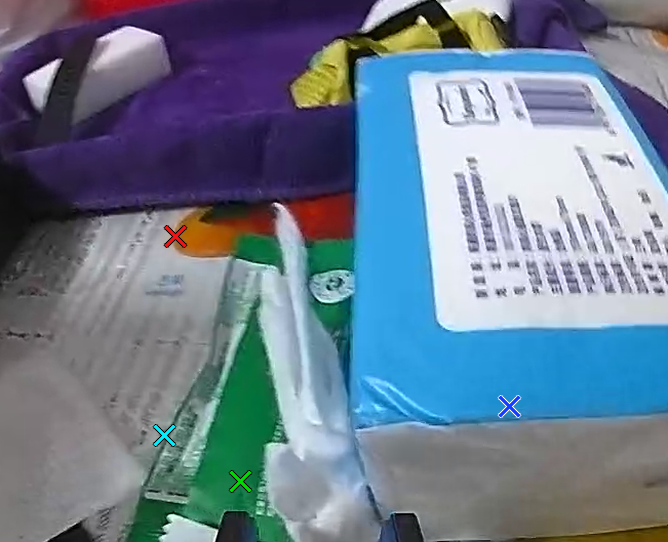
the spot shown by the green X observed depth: 161 mm
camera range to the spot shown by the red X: 254 mm
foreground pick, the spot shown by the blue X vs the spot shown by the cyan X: the spot shown by the blue X
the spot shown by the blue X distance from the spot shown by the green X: 84 mm
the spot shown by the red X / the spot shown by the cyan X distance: 99 mm
